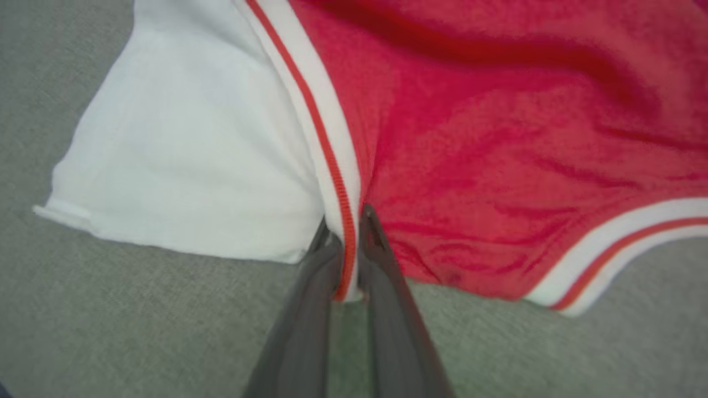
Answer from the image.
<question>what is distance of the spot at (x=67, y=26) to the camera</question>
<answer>11.9 cm</answer>
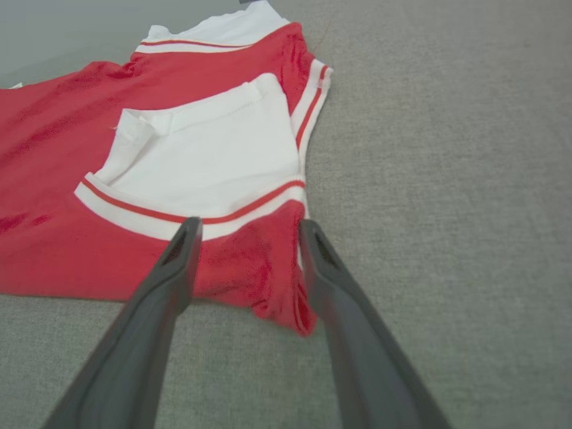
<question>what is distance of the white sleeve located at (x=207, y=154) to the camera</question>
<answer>18.0 cm</answer>
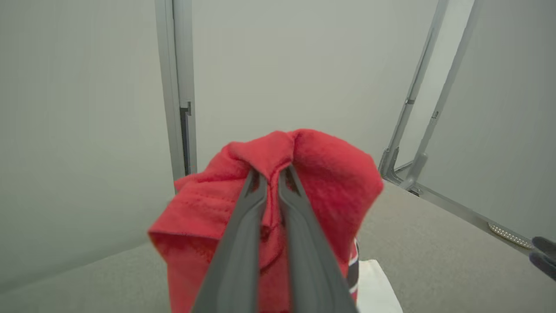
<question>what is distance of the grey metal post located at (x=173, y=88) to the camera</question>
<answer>46.1 cm</answer>
